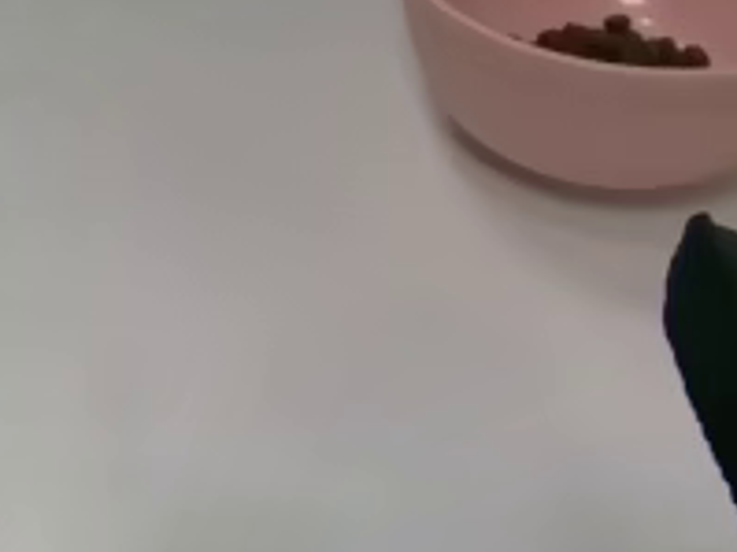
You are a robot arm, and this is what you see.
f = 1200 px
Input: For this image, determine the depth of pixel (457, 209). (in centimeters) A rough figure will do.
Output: 41
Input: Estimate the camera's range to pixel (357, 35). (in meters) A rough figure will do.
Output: 0.48
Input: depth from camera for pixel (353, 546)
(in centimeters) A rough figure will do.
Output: 31
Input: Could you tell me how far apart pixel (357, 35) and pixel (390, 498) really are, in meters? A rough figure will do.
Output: 0.22
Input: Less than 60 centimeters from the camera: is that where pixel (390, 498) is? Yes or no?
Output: Yes
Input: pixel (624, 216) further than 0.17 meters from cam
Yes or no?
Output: Yes
